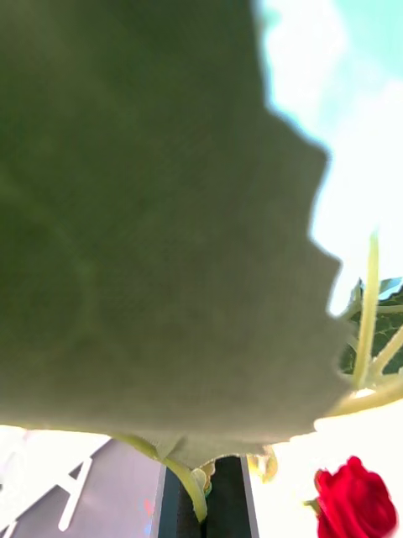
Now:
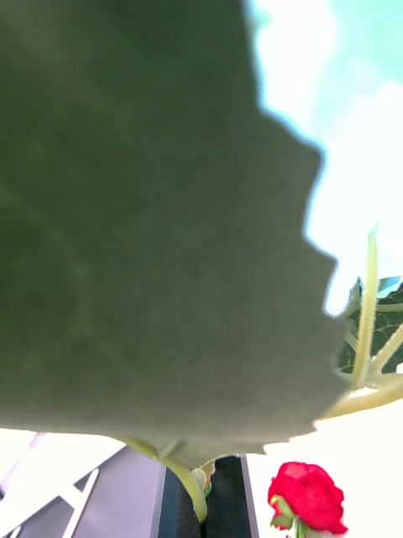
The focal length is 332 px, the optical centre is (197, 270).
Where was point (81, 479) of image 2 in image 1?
[76, 468]
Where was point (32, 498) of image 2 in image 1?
[27, 491]
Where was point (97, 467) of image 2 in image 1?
[90, 457]
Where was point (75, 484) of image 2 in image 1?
[70, 474]
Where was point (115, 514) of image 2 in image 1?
[111, 495]
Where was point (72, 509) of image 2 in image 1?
[68, 497]
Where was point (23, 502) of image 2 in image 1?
[19, 495]
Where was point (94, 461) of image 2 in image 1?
[87, 452]
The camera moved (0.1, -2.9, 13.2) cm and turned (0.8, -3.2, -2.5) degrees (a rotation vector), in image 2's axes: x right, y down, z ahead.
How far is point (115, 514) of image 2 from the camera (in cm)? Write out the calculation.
In image 1: (111, 495)
Lens distortion: too large to triangulate
Depth ≈ 215.9 cm
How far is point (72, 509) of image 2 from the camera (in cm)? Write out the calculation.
In image 1: (68, 497)
Lens distortion: too large to triangulate
Depth ≈ 256.8 cm
